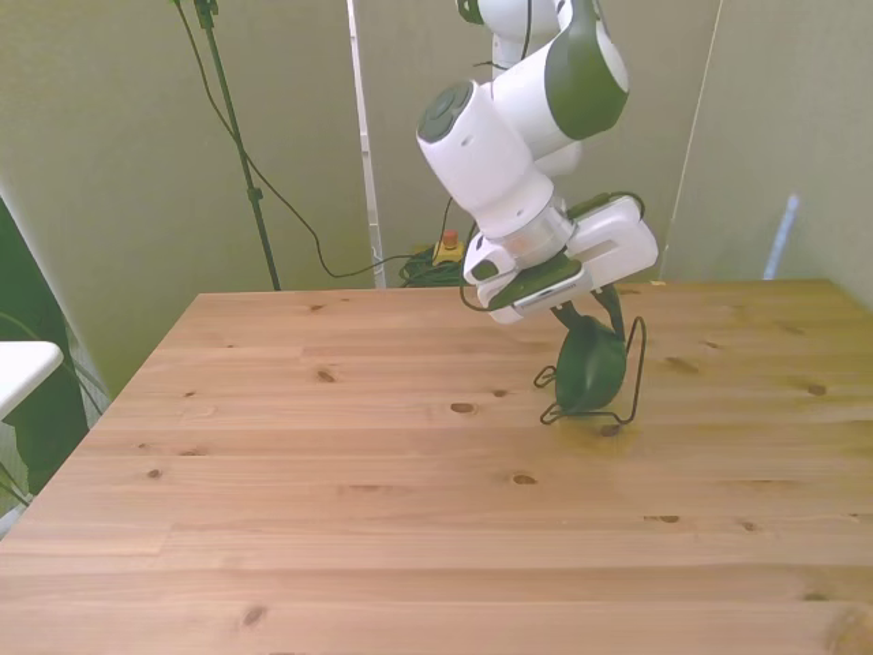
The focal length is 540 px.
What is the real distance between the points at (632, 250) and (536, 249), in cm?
9.9
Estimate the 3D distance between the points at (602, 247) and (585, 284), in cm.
4.9
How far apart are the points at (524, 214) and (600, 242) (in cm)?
9.1
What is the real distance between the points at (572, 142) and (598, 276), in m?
0.140
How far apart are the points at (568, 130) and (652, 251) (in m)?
0.147
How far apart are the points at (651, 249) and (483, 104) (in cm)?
21.9
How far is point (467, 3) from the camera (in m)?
0.812
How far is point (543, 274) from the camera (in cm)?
58.9
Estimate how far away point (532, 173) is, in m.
0.511
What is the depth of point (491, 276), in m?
0.581
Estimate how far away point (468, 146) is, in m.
0.476
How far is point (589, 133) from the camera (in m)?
0.522
